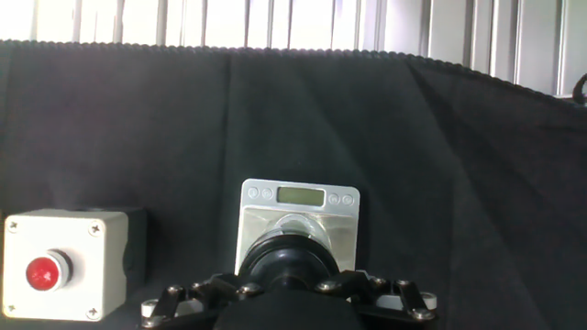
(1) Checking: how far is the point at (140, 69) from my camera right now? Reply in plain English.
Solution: The range from the camera to the point at (140, 69) is 390mm.
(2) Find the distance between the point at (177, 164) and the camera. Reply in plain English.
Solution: Looking through the camera, the point at (177, 164) is about 387mm away.
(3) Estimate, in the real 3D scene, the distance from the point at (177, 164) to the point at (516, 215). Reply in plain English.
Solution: The point at (516, 215) lies at a distance from the point at (177, 164) of about 316mm.
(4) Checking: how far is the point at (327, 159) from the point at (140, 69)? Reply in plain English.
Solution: The direct distance between the point at (327, 159) and the point at (140, 69) works out to 195mm.
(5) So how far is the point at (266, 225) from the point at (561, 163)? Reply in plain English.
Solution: The distance separating the point at (266, 225) and the point at (561, 163) is roughly 275mm.
